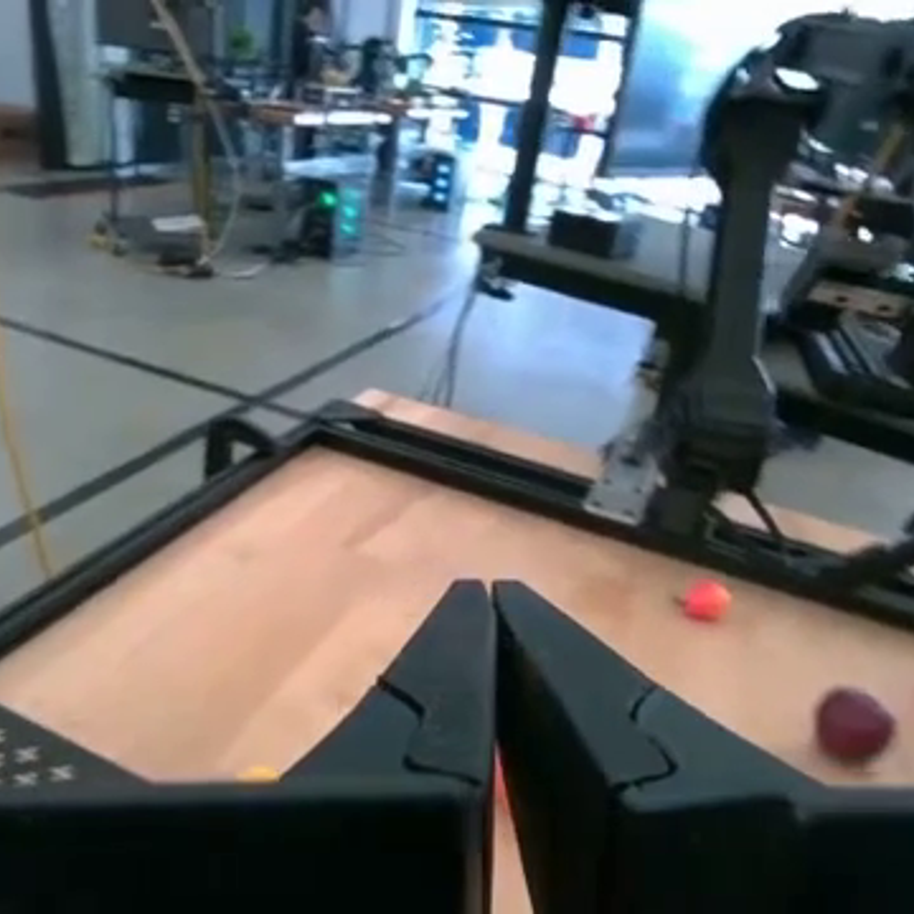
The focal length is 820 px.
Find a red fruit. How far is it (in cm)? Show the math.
Position in the image: (854, 724)
Edges: (826, 752), (876, 702)
Size in the image = sqrt((876 - 826)^2 + (752 - 702)^2) = 71 px
Physical size ≈ 4.5 cm
Distance from the camera = focal length * physical size / size in the image = 820 * 4.5 / 71 = 52.0 cm
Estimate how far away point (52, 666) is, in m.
0.512
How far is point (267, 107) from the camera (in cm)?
474.1
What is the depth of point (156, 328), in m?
3.648
